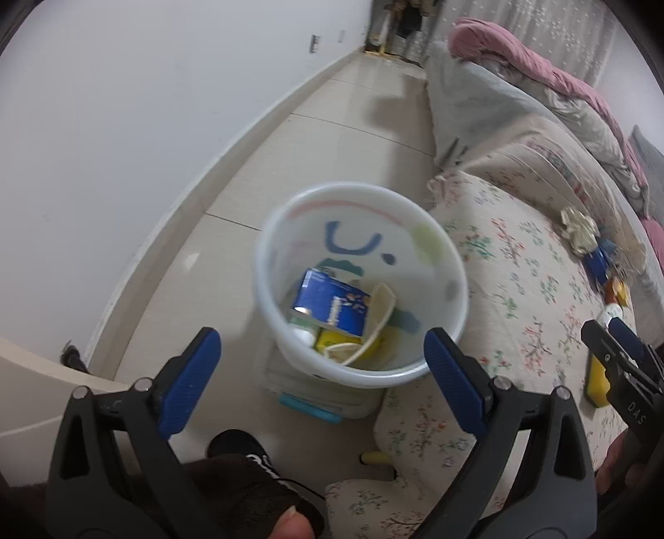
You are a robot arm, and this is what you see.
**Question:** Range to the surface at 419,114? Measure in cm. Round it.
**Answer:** 110 cm

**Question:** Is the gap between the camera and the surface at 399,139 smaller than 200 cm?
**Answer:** yes

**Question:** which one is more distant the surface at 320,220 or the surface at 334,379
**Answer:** the surface at 320,220

